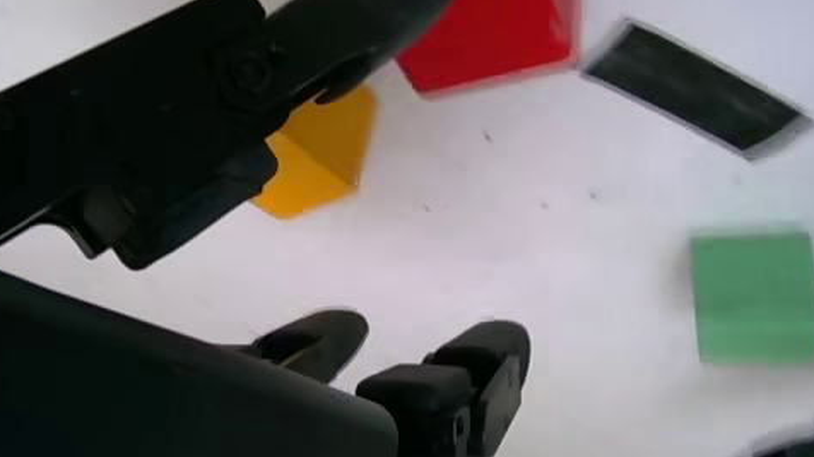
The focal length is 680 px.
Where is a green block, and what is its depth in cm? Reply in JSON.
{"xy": [758, 290], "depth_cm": 29.4}
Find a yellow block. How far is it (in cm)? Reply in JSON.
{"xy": [320, 146], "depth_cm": 25.1}
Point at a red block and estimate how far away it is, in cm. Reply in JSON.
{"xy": [510, 21], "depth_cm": 17.6}
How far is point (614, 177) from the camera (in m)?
0.297
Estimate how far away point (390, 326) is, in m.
0.494
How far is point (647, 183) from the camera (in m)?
0.295
